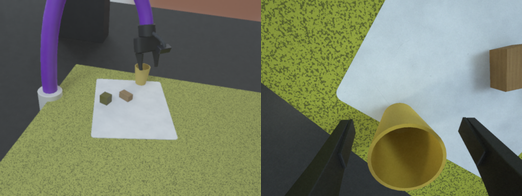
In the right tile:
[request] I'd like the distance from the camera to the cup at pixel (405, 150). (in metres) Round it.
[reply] approx. 0.17m
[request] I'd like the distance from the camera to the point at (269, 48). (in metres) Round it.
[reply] approx. 0.17m
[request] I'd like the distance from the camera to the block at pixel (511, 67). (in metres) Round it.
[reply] approx. 0.15m
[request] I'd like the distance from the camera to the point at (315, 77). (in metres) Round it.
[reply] approx. 0.18m
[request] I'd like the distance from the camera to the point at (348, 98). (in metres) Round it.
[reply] approx. 0.18m
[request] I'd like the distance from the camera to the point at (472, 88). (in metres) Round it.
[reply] approx. 0.18m
